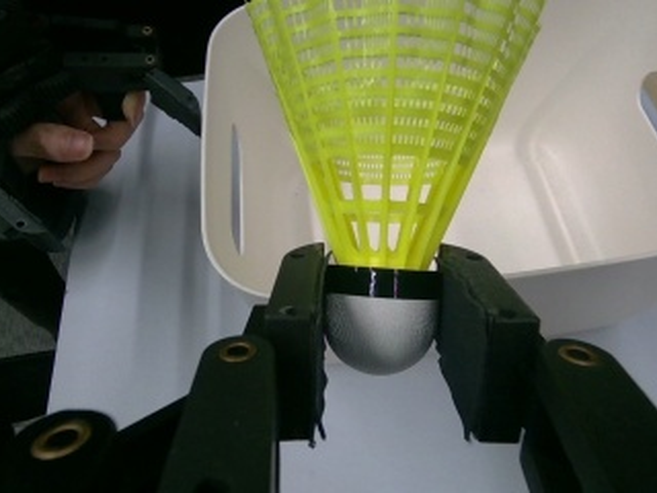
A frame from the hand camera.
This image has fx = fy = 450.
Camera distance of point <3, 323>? 41.0 in
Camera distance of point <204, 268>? 13.4 in
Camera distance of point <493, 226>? 13.3 in
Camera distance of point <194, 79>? 17.0 in
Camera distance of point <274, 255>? 11.6 in
